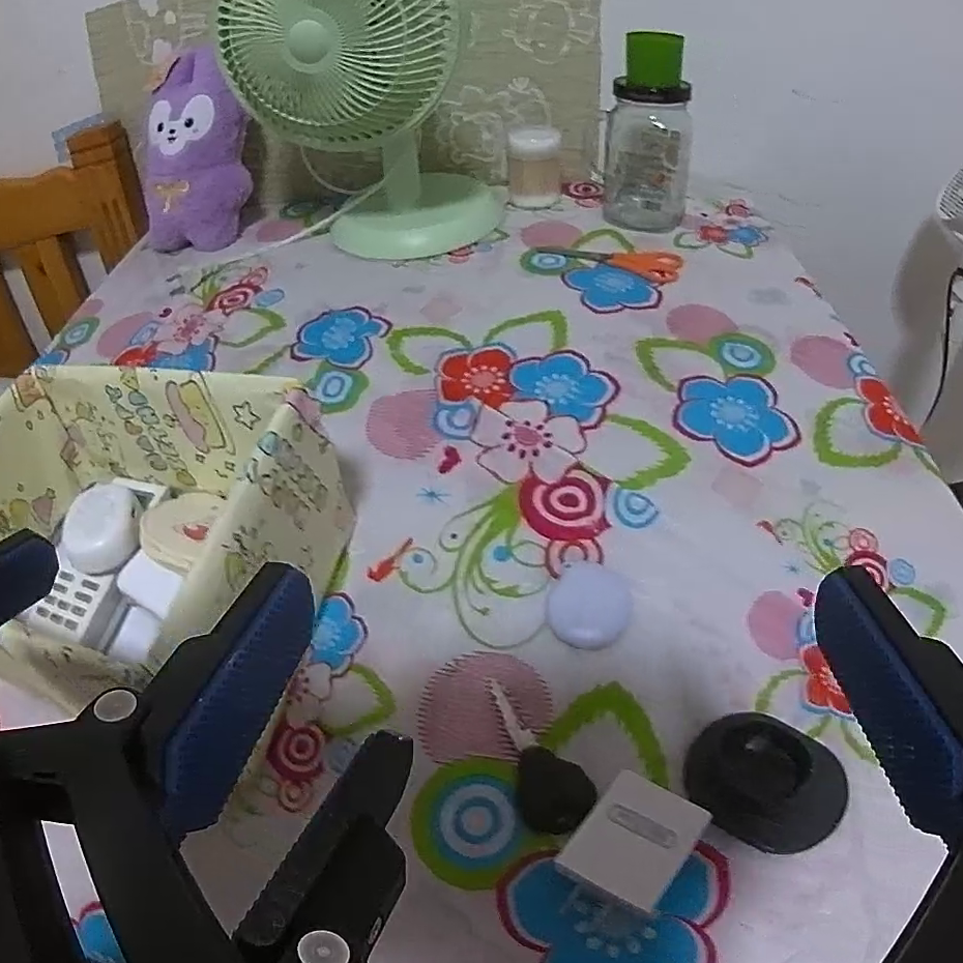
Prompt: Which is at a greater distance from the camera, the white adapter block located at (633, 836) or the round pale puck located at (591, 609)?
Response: round pale puck

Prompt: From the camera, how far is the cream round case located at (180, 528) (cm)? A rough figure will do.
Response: 25

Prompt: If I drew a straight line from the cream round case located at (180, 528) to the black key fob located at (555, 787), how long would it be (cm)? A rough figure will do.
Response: 20

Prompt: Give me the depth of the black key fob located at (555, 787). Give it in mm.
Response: 214

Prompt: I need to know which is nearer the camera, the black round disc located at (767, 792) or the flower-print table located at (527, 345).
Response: black round disc

